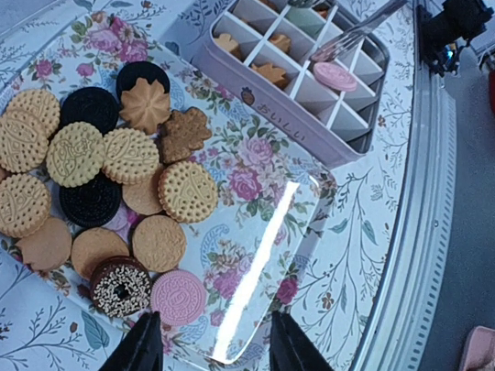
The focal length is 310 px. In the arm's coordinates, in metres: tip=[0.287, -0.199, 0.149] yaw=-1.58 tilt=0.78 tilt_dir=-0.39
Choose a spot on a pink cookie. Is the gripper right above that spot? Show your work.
Pink cookie: pixel (178, 294)
Where the gripper would land: (154, 285)
Gap right in the picture: about 0.018 m
Gap up in the picture: about -0.007 m
Picture right, in the arm's axes = (cos(yaw), sin(yaw)) = (cos(-1.58), sin(-1.58)) = (-0.009, -1.000)
Picture up, in the arm's axes = (-sin(yaw), cos(yaw)) = (1.000, -0.009)
Move = gap right * picture right + gap up * picture up = 0.018 * (-0.009, -1.000) + (-0.007) * (1.000, -0.009) = (-0.007, -0.018) m
New position = tip + move = (0.287, -0.199) + (-0.007, -0.018) = (0.280, -0.217) m
Distance to move = sqrt((-0.007)^2 + (-0.018)^2) = 0.019 m
Lined up (within 0.02 m)? 0.019 < 0.02, so yes
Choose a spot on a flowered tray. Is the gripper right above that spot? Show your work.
Flowered tray: pixel (247, 253)
Where the gripper would land: (154, 285)
Gap right in the picture: about 0.080 m
Gap up in the picture: about 0.025 m
Picture right, in the arm's axes = (cos(yaw), sin(yaw)) = (cos(-1.58), sin(-1.58)) = (-0.009, -1.000)
Picture up, in the arm's axes = (-sin(yaw), cos(yaw)) = (1.000, -0.009)
Move = gap right * picture right + gap up * picture up = 0.080 * (-0.009, -1.000) + 0.025 * (1.000, -0.009) = (0.024, -0.080) m
New position = tip + move = (0.287, -0.199) + (0.024, -0.080) = (0.311, -0.279) m
Distance to move = sqrt(0.024^2 + (-0.080)^2) = 0.084 m
Lined up (within 0.02 m)? 0.084 >= 0.02, so no
